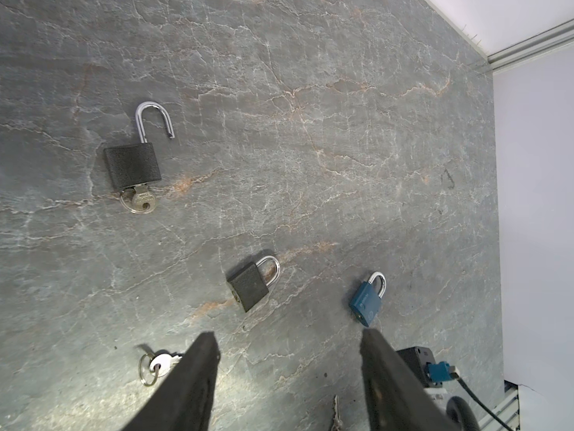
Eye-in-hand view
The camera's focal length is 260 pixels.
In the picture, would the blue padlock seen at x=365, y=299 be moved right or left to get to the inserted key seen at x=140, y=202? left
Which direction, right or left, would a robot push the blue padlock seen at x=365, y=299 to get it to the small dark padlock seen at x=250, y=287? left
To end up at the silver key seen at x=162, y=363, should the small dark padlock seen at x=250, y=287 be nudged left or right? left
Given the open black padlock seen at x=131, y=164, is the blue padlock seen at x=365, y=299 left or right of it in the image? right
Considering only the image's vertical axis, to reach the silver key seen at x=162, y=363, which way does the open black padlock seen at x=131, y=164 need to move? down
